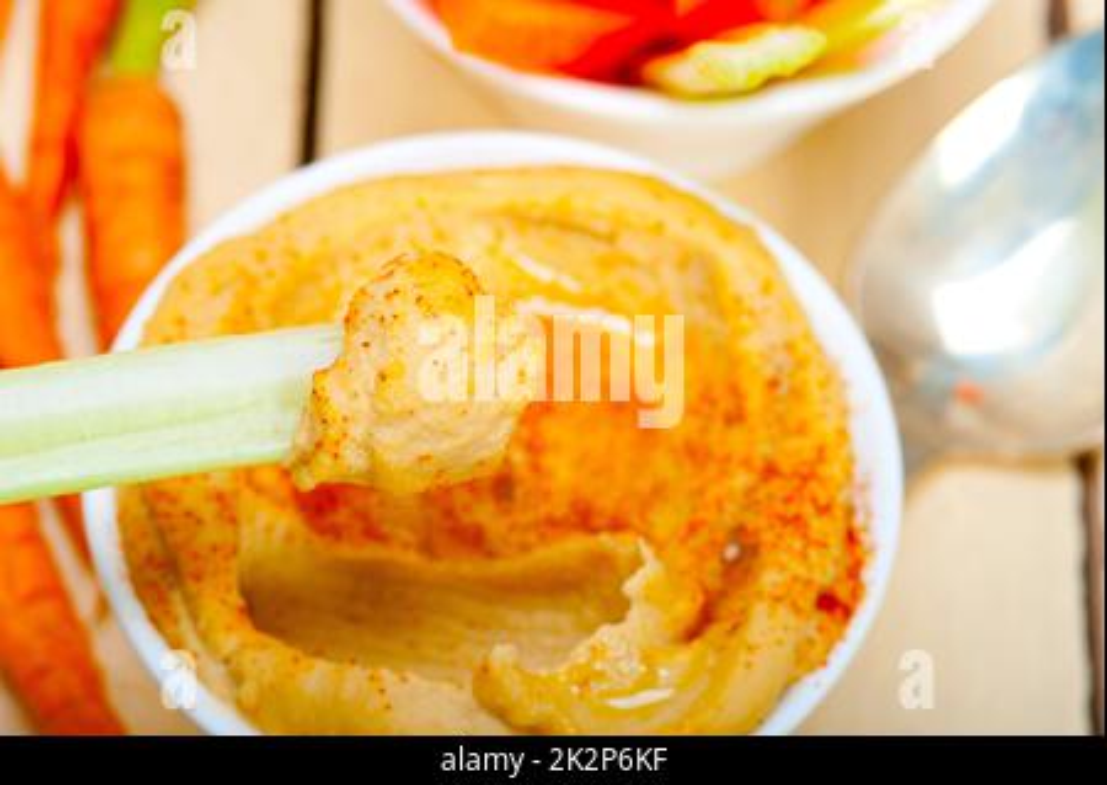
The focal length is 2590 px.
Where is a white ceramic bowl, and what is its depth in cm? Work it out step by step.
Position in the image: (512, 156)
Opposite edges: (121, 340), (889, 414)
Span in pixels = √((889 − 121)² + (414 − 340)²) = 772 px
Real span ≈ 10.8 cm
Distance = focal length × real span ÷ span in pixels = 2590 × 10.8 ÷ 772 = 36.2 cm
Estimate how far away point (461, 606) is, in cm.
35.7
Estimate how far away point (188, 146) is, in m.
0.416
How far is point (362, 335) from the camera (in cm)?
29.5
